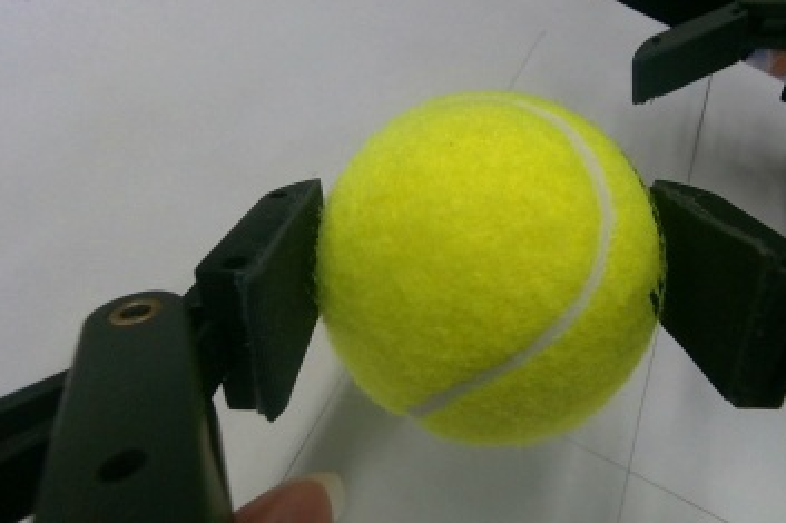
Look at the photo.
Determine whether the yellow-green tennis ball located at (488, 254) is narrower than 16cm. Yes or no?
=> Yes
